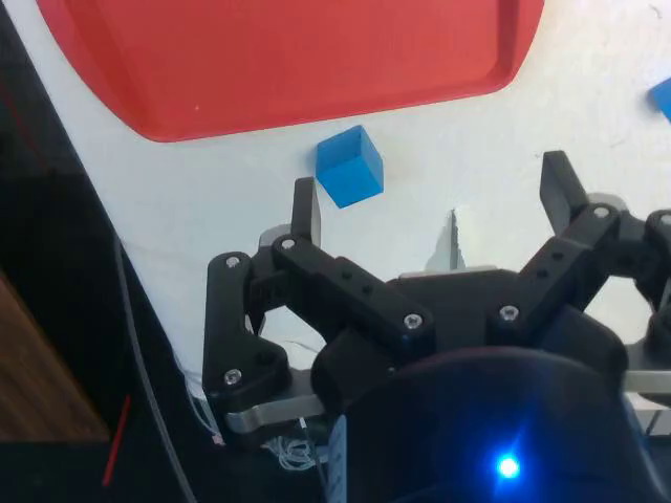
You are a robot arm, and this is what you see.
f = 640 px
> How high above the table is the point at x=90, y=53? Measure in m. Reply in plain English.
The point at x=90, y=53 is 0.034 metres above the table.
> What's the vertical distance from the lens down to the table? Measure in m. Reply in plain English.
The lens's height over the table is 0.516 metres.
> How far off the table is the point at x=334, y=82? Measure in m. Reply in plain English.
The point at x=334, y=82 is 0.000 metres above the table.
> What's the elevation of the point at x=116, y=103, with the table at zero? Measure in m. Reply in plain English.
Measured up from the table, the point at x=116, y=103 is at 0.029 metres.
